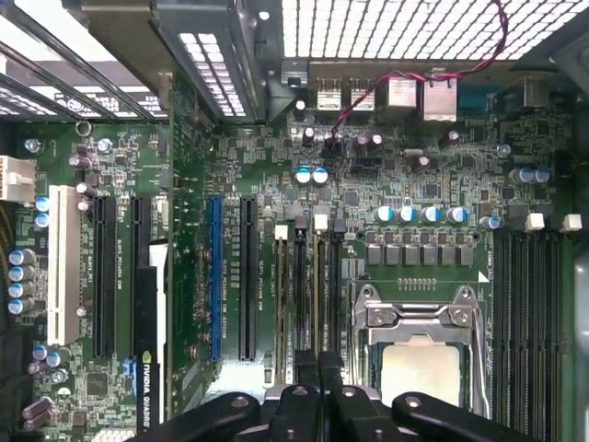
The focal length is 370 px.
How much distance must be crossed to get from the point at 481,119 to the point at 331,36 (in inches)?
4.37

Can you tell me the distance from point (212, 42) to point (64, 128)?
5.46 inches

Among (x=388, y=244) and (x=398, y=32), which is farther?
(x=388, y=244)

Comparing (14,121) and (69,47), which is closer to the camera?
(69,47)

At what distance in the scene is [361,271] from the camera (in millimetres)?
207

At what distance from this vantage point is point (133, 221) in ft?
0.654

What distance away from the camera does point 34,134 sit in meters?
0.208

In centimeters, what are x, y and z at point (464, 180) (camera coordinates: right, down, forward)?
(9.8, -2.6, 20.8)

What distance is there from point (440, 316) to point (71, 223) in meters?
0.209

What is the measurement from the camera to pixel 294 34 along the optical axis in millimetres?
150

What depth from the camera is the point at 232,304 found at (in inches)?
8.15

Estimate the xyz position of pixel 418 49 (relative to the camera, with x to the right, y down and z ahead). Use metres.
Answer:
(0.056, -0.079, 0.161)

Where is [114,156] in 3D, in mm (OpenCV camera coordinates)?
(-102, -40, 208)

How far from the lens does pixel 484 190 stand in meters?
0.208

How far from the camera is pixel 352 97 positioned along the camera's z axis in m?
0.194

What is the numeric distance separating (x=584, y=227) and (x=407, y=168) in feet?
0.342

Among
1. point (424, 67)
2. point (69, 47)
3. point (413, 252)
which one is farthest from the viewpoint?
point (413, 252)

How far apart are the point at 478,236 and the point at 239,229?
13.6 cm

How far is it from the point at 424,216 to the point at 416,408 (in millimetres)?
119

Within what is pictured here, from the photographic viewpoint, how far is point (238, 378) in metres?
0.206

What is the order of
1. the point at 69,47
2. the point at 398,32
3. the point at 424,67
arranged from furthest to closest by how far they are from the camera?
1. the point at 424,67
2. the point at 398,32
3. the point at 69,47

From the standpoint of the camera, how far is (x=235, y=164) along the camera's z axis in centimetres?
20.8

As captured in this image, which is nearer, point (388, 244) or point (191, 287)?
point (191, 287)
